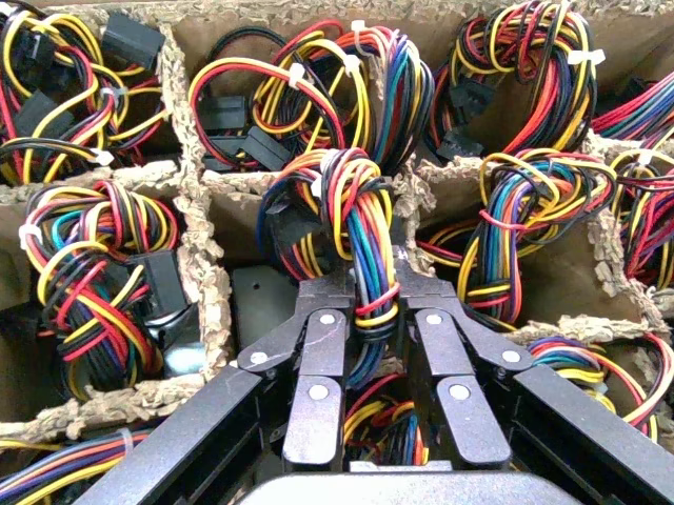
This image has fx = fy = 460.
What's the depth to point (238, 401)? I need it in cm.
8.6 cm.
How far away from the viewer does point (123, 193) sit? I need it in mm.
169 mm.
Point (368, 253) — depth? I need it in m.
0.125 m.
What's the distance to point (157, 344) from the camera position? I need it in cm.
17.8 cm.
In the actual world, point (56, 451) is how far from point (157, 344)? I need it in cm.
4.7 cm.
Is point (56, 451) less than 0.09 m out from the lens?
No.
